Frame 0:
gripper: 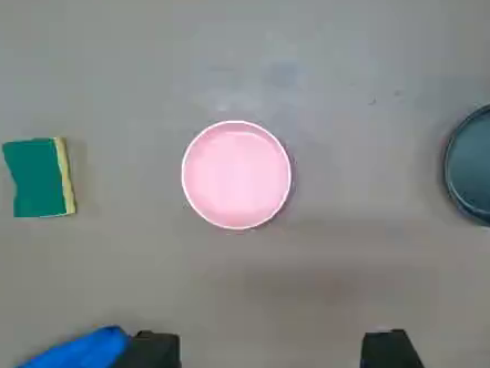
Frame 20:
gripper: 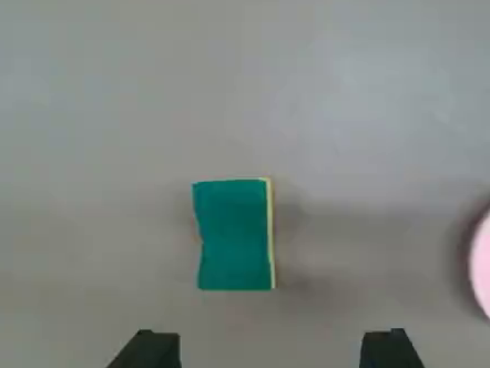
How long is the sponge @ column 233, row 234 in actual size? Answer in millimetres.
101 mm
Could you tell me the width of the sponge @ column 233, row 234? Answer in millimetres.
66 mm
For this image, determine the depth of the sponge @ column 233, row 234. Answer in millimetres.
389 mm
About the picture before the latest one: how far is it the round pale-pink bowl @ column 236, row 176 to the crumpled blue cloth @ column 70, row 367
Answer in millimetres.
364 mm
